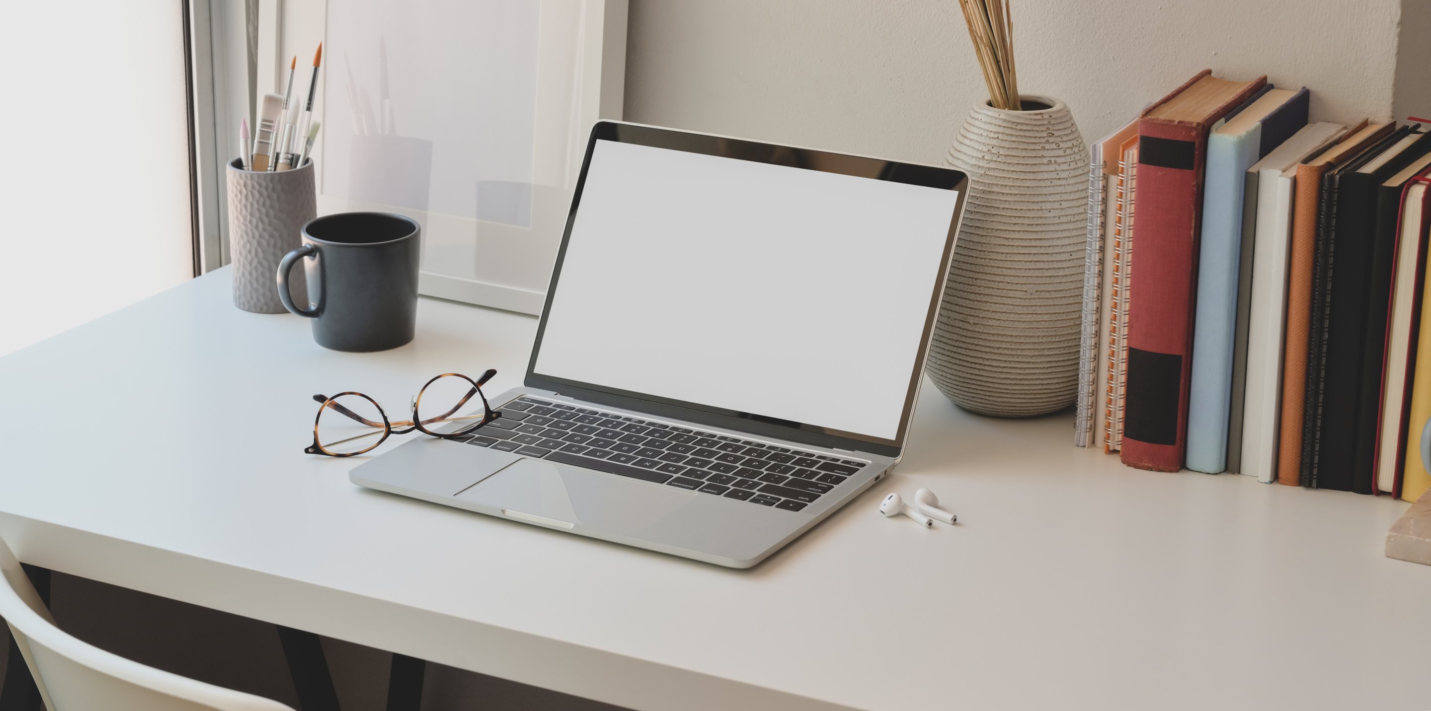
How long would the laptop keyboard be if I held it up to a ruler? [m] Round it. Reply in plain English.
Taking its longest dimension, the laptop keyboard measures about 0.3 m.

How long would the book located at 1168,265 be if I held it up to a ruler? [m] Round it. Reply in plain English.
Taking its longest dimension, the book located at 1168,265 measures about 0.3 m.

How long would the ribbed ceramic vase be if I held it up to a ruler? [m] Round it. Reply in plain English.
Taking its longest dimension, the ribbed ceramic vase measures about 0.2 m.

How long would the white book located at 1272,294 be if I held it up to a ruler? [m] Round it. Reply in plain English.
Taking its longest dimension, the white book located at 1272,294 measures about 0.2 m.

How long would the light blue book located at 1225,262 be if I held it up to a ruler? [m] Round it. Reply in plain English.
Taking its longest dimension, the light blue book located at 1225,262 measures about 0.3 m.

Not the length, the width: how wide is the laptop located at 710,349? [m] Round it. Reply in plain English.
The span of the laptop located at 710,349 from edge to edge is 0.3 m.

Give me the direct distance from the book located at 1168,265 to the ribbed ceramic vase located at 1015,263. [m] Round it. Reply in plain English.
The distance of the book located at 1168,265 from the ribbed ceramic vase located at 1015,263 is about 0.1 m.

